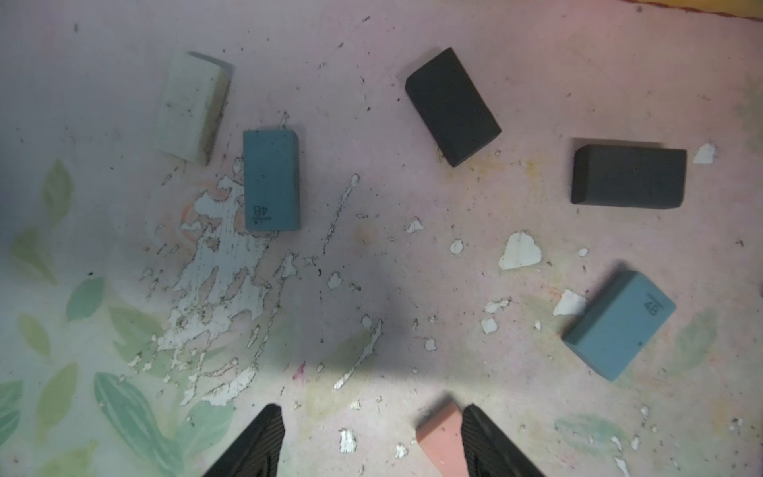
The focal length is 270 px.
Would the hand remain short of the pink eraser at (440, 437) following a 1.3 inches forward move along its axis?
no

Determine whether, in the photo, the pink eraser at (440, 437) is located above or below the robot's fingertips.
In the photo, the pink eraser at (440, 437) is below the robot's fingertips.

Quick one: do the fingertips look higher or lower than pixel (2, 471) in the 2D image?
The fingertips are higher in the 2D image.

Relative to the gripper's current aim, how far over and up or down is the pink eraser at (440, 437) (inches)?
Shift 1.2 inches right and 1.7 inches down.

